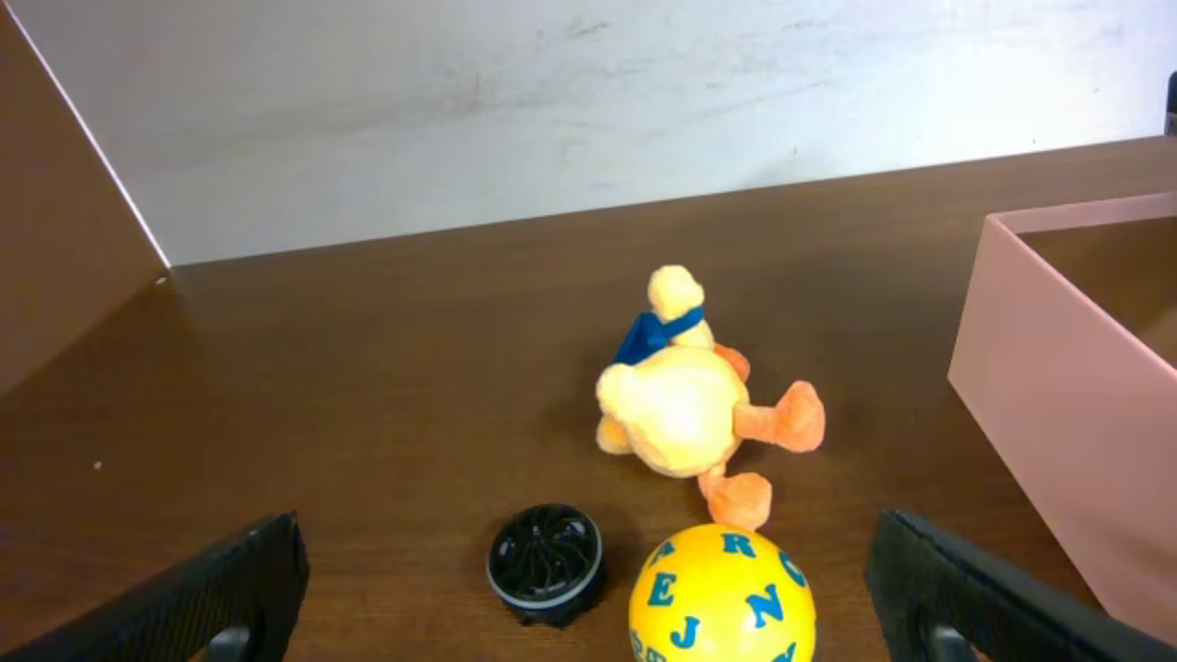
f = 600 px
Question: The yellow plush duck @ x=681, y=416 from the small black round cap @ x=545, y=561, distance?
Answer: Approx. 90 millimeters.

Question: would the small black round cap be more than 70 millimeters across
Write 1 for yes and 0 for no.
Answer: 0

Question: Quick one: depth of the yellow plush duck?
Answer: Approx. 285 millimeters.

